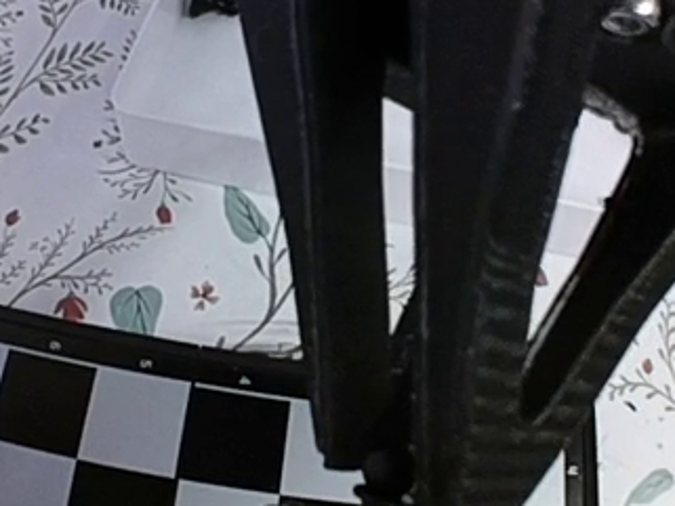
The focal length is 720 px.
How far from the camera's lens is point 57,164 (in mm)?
277

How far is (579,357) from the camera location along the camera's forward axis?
8.8 cm

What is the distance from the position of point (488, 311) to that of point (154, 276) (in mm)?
205

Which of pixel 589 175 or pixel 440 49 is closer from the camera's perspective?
pixel 440 49

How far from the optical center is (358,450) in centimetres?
9.9

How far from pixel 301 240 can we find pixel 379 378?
0.02 meters

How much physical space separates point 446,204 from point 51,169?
0.24 m

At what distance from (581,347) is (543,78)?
0.04 meters

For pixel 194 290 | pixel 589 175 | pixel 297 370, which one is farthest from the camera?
pixel 589 175

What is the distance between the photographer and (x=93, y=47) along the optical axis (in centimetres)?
30.8

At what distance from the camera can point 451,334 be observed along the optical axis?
7.6 cm

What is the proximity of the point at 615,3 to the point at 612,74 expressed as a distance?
0.053 ft

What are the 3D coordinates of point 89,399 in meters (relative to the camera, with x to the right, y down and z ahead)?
(-0.080, 0.049, 0.221)

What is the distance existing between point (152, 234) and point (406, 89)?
0.603ft

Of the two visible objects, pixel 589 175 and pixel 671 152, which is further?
pixel 589 175

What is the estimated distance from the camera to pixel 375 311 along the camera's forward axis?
0.10 meters

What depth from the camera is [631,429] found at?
0.26 m

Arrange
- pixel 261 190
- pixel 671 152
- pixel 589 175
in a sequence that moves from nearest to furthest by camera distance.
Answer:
pixel 671 152, pixel 261 190, pixel 589 175

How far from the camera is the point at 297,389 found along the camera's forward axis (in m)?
0.23

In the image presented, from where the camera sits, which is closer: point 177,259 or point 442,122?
point 442,122

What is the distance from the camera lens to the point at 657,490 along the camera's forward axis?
0.821ft

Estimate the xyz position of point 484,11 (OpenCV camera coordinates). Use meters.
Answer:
(0.014, -0.023, 0.065)

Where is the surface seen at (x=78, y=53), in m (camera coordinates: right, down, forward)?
(-0.119, -0.089, 0.305)
